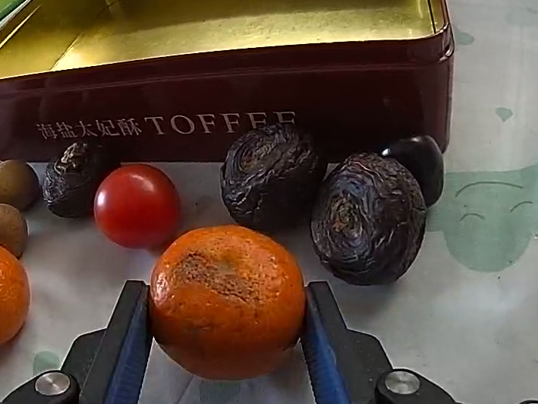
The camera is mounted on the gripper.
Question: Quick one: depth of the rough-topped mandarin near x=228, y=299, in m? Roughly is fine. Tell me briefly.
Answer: The camera sees the rough-topped mandarin near x=228, y=299 at a depth of 0.11 m.

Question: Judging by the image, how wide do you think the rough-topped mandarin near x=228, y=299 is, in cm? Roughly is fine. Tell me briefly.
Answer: The estimated width of the rough-topped mandarin near x=228, y=299 is 4 cm.

